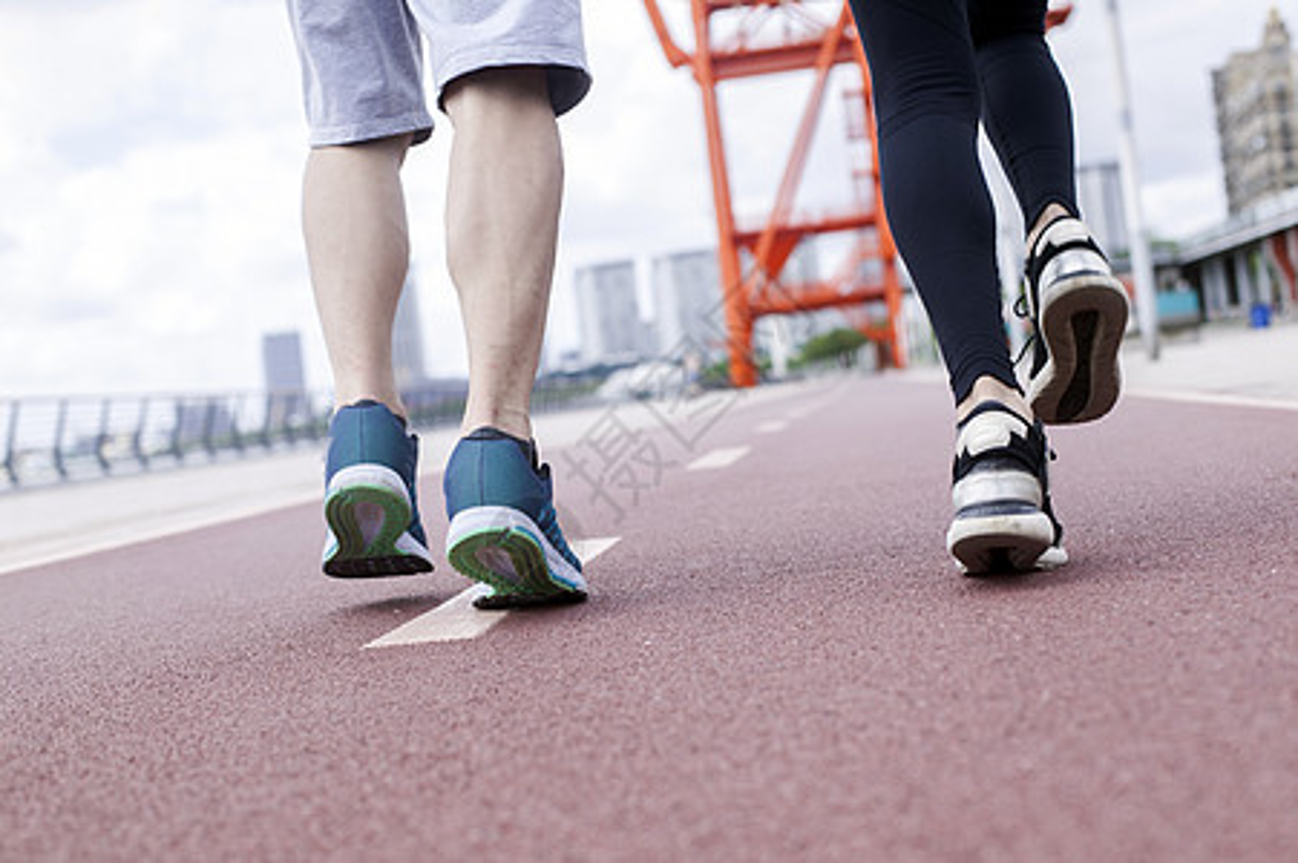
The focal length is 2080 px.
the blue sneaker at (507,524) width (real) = 0.3 ft
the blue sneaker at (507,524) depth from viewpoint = 5.1 ft
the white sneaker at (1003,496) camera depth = 5.0 ft
